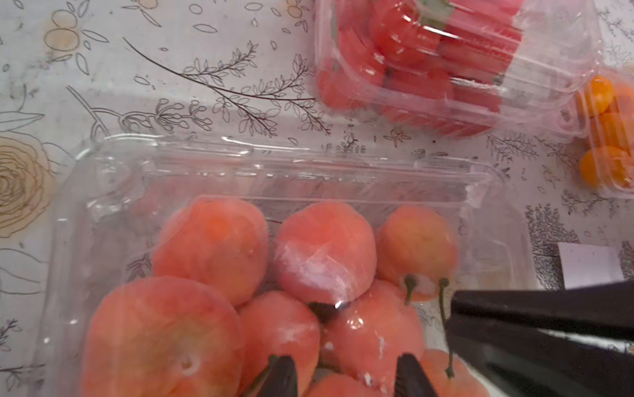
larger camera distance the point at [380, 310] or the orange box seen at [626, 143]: The orange box seen at [626, 143]
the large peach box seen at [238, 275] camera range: 14.1 cm
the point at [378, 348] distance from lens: 13.9 cm
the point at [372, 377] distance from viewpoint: 13.5 cm
